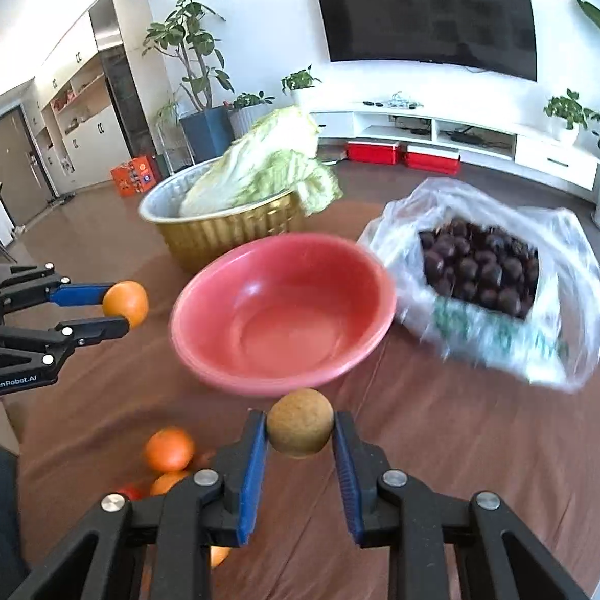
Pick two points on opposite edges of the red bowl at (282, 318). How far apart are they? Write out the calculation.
Physical size ≈ 19.1 cm
Edge pixels: (171, 340), (394, 287)
Size in pixels = √((394 - 171)² + (340 - 287)²) = 229 px
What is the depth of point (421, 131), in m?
1.612
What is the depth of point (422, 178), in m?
1.618
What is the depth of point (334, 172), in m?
1.802
